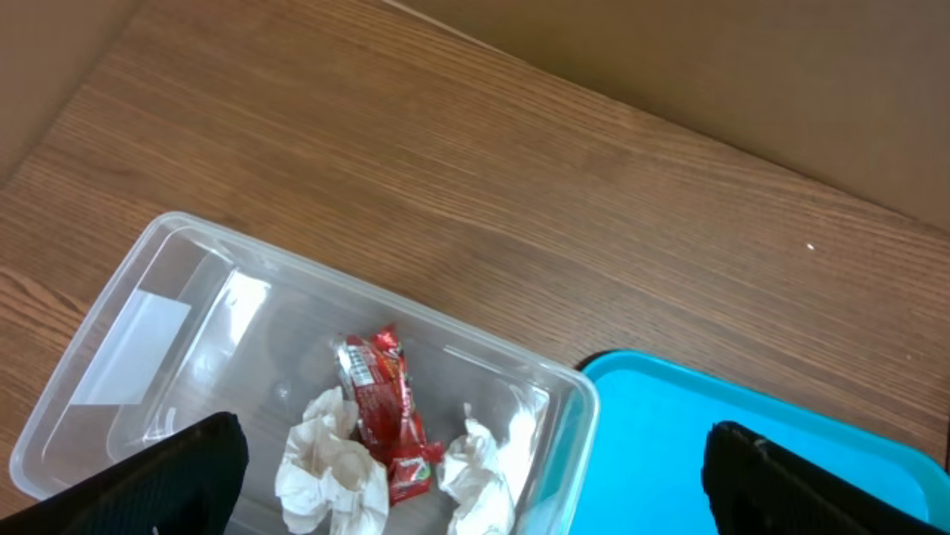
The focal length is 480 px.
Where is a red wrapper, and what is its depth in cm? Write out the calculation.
Pixel: (374, 373)
Edges: (360, 338), (422, 492)
Size in pixels = √((422 - 360)² + (492 - 338)²) = 166 px
Real size ≈ 12.1 cm
Distance from the camera = focal length × real size / size in pixels = 480 × 12.1 / 166 = 35.0 cm
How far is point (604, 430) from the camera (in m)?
0.384
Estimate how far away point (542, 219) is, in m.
0.433
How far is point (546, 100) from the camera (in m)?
0.465
